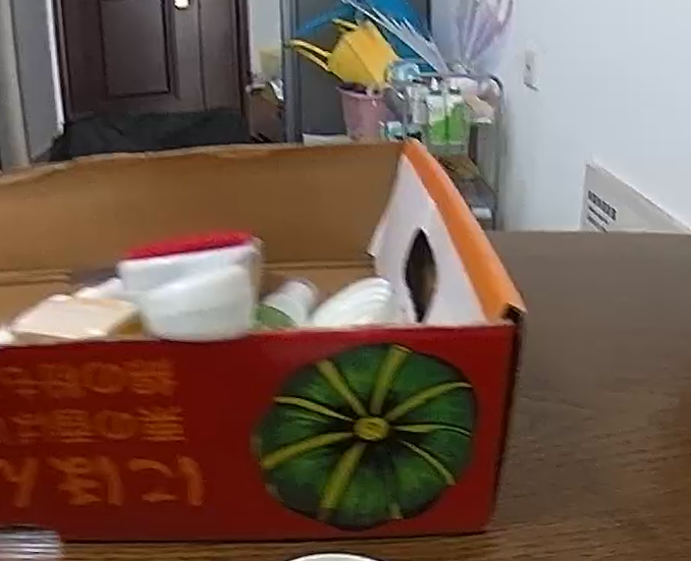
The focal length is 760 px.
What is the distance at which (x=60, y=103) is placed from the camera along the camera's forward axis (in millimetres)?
4456

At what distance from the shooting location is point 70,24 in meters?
4.284

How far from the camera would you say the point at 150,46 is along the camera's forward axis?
4.393 m

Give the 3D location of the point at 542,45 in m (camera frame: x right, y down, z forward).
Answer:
(0.433, -0.534, 1.600)

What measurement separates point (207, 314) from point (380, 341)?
43 mm

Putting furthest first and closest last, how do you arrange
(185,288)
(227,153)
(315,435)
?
(227,153), (315,435), (185,288)

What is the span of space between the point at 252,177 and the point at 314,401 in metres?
0.229

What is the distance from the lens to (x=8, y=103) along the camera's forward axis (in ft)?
11.933

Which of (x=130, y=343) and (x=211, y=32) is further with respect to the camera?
(x=211, y=32)

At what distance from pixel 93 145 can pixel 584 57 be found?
1051 millimetres

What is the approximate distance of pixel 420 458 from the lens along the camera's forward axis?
0.661 ft

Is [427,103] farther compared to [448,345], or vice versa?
[427,103]

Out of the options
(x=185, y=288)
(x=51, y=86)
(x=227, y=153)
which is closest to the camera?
(x=185, y=288)

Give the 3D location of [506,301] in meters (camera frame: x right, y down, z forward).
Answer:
(0.041, 0.005, 0.194)

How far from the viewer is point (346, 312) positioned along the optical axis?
0.304 m

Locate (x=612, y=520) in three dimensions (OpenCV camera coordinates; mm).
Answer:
(85, 74, 220)

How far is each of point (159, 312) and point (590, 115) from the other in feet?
4.396

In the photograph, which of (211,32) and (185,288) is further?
(211,32)

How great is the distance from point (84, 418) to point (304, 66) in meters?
2.787

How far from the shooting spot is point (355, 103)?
2580 mm

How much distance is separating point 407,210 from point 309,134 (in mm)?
2676

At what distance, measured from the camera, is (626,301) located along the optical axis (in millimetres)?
380

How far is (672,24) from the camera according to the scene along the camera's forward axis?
1023mm
